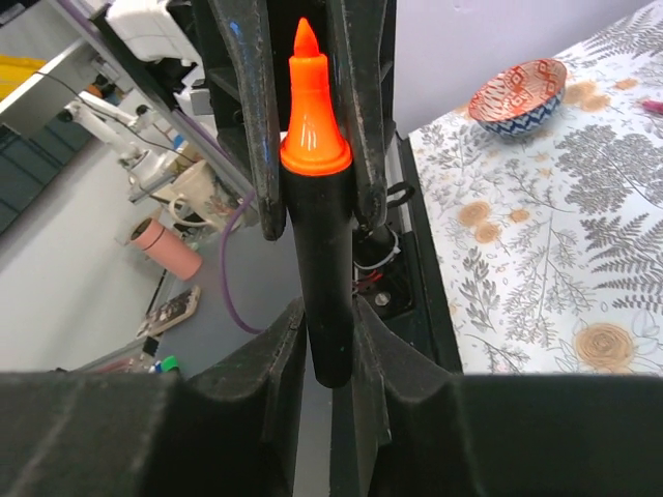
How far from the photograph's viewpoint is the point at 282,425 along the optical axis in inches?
3.58

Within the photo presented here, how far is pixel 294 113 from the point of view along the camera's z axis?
0.295 ft

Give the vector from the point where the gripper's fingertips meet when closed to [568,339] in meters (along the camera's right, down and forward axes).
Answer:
(0.199, 0.053, 0.189)

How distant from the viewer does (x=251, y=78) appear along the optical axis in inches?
3.72

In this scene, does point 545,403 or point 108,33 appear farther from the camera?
point 108,33

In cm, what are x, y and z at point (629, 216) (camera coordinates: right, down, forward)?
(27.7, -3.4, 37.5)

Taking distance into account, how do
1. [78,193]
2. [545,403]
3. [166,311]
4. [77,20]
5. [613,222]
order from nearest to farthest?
[545,403] → [613,222] → [77,20] → [166,311] → [78,193]

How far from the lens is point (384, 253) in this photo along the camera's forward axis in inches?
19.77

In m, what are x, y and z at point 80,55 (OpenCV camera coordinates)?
(-0.494, -0.388, 0.789)

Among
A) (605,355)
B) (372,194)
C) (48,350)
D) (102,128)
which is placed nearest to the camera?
(372,194)

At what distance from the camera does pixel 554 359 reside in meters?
0.33

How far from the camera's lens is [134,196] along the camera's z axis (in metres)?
1.37

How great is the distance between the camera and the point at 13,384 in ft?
0.11

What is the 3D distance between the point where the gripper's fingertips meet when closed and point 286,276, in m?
0.49

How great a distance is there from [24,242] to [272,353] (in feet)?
8.49

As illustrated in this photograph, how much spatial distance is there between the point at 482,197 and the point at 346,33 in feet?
1.46

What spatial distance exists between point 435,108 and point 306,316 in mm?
674

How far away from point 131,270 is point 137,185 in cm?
142.1

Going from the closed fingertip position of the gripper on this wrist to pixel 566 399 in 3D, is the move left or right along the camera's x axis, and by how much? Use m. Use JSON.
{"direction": "right", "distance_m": 0.021}

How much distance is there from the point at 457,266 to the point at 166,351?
0.52 metres

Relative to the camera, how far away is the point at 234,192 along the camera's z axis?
0.83 meters

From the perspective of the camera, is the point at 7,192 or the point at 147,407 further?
the point at 7,192

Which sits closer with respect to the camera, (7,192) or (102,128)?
(102,128)

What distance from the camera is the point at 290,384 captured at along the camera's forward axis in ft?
0.34

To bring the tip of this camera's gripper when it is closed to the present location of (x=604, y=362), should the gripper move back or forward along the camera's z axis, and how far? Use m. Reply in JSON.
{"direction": "forward", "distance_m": 0.162}

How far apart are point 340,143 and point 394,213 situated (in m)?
0.49

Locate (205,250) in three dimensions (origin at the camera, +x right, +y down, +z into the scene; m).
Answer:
(-0.272, -0.006, 0.877)
